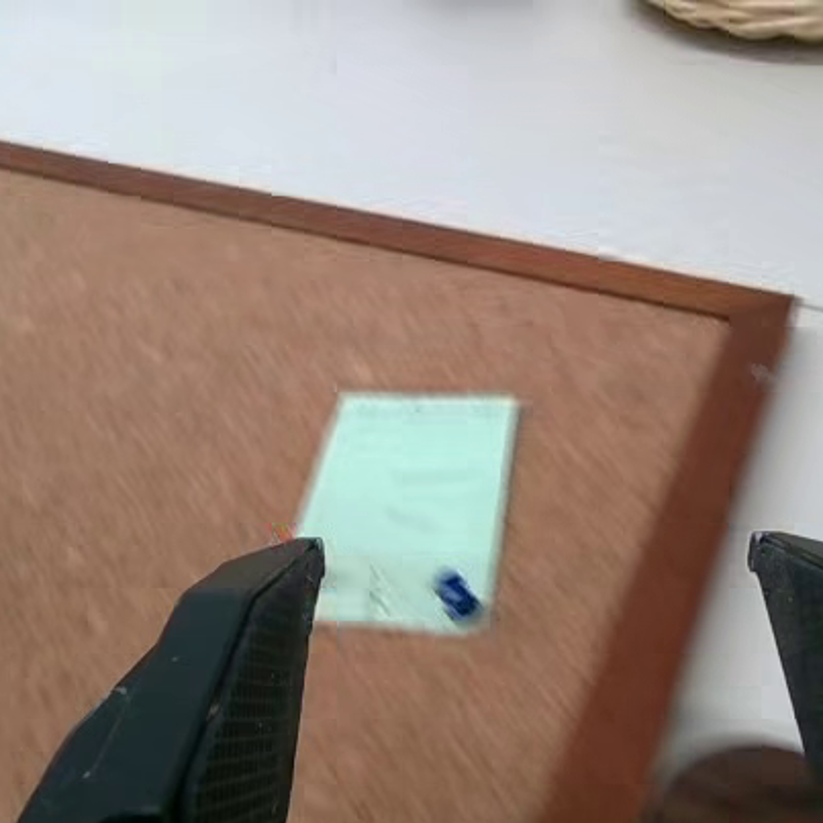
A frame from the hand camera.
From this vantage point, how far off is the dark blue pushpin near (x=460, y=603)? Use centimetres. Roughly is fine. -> The dark blue pushpin near (x=460, y=603) sits about 18 centimetres away.
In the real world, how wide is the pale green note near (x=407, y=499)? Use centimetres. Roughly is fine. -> Best guess: 5 centimetres.
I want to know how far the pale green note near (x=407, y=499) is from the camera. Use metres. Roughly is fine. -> It's 0.21 metres away.
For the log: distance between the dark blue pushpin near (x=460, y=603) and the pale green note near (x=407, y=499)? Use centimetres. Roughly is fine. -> They're about 4 centimetres apart.
